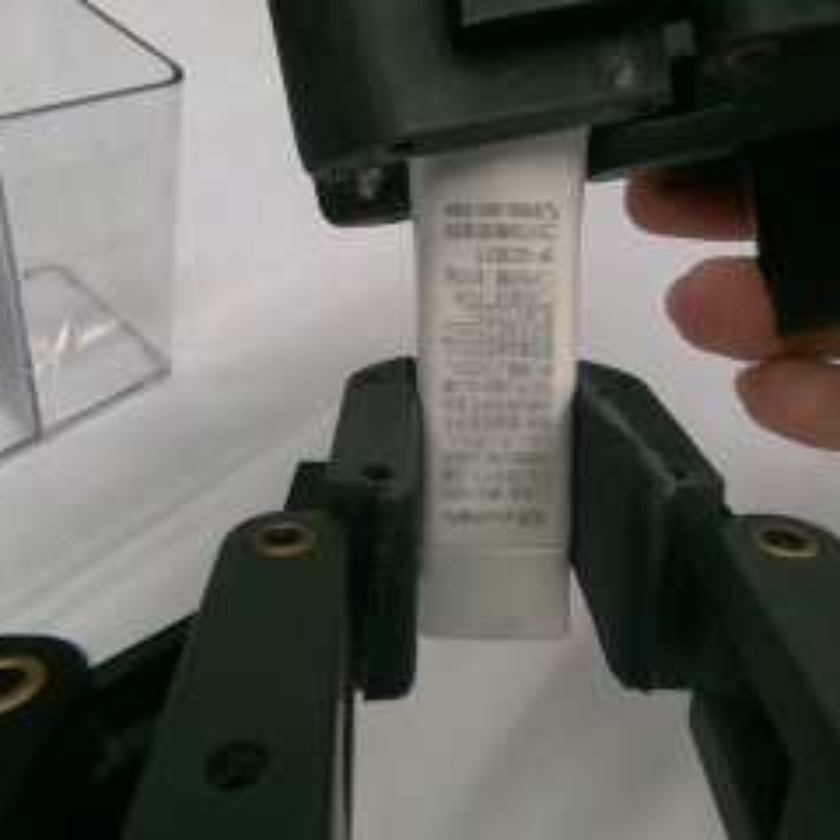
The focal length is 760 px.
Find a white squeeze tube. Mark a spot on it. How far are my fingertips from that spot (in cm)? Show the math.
Where the fingertips would meet: at (502, 470), depth ≈ 11.4 cm
White squeeze tube: at (495, 194), depth ≈ 9.3 cm
Forward = object depth − fingertip depth = 9.3 − 11.4 = -2.1 cm
Right of the fingertips ≈ -0.3 cm
Down from the fingertips ≈ -3.5 cm
Total distance = √(forward² + right² + down²) = √((-2.1)² + (-0.3)² + (-3.5)²) = 4.1 cm
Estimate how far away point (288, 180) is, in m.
0.296
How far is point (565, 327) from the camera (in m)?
0.097
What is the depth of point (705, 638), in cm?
7.7
